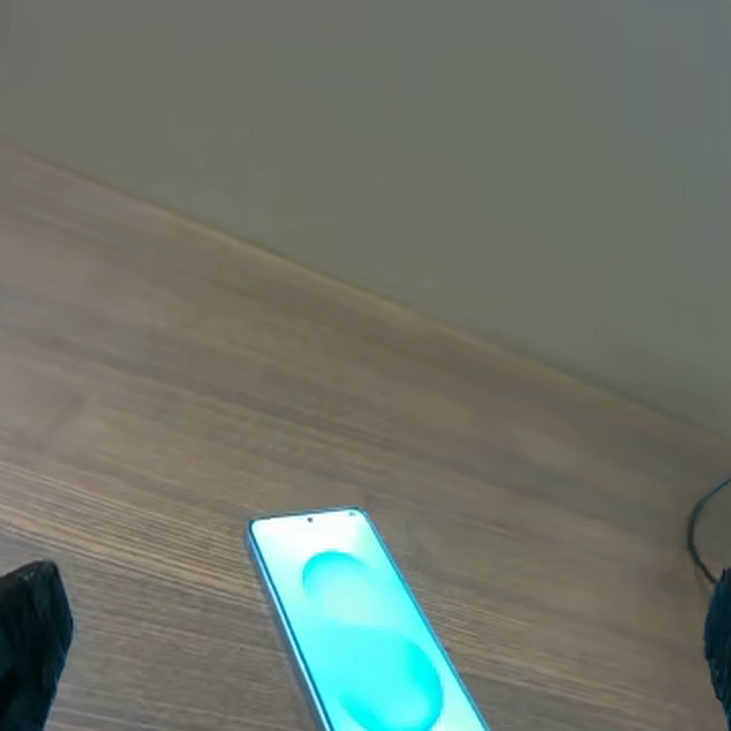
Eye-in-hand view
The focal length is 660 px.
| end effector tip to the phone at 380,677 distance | 21.0 centimetres. |
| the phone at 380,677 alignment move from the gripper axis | Left 0.8 centimetres and down 17.0 centimetres. |
